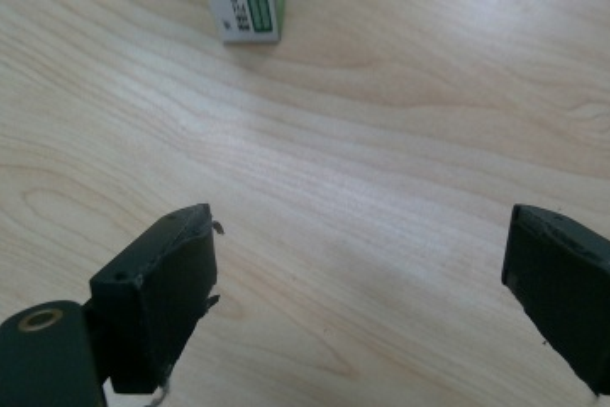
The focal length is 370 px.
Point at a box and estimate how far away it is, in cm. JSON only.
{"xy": [249, 19], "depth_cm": 15.9}
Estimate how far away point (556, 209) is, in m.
0.162
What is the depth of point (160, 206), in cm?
15.3
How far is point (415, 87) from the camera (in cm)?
17.3
